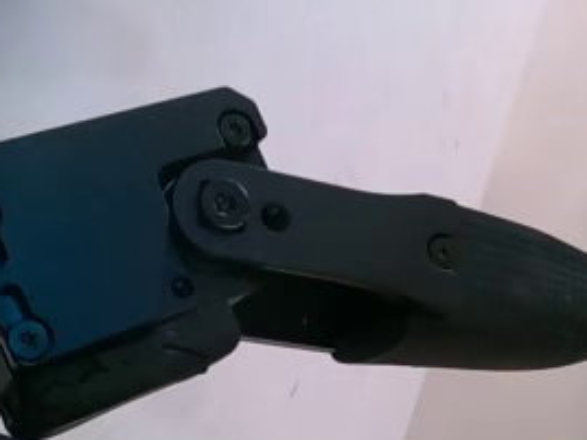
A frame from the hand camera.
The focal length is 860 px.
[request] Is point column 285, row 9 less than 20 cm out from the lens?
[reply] No.
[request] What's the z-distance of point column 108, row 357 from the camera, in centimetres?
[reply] 8
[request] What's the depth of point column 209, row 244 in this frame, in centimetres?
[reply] 8
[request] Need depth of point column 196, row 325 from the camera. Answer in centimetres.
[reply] 8
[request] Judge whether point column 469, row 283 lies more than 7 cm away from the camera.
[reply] Yes.
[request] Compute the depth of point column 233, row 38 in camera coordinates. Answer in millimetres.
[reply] 293
